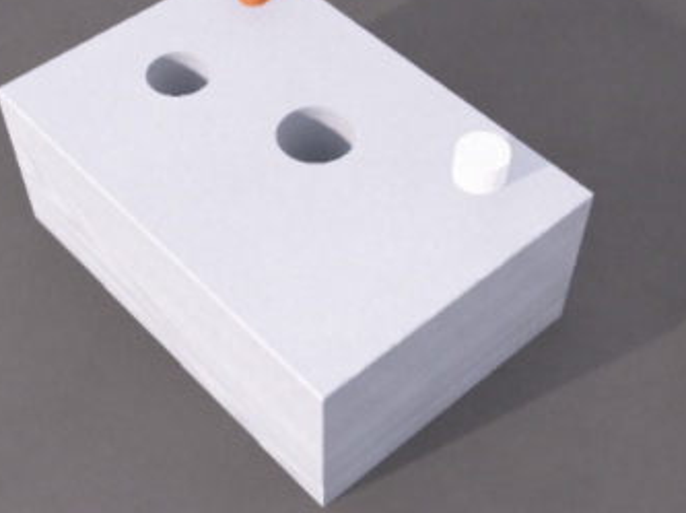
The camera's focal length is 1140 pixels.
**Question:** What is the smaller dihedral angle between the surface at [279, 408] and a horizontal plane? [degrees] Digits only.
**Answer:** 90

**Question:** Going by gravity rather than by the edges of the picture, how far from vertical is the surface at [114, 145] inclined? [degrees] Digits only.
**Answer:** 90

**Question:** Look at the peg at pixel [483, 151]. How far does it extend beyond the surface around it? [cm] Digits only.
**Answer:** 0.9

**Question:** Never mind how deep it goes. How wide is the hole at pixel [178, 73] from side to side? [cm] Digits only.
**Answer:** 2.0

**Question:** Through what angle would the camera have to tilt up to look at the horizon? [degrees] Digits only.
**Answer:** 51

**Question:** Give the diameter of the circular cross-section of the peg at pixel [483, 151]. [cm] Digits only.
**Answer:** 1.5

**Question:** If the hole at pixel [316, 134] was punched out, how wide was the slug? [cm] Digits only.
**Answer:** 2.4

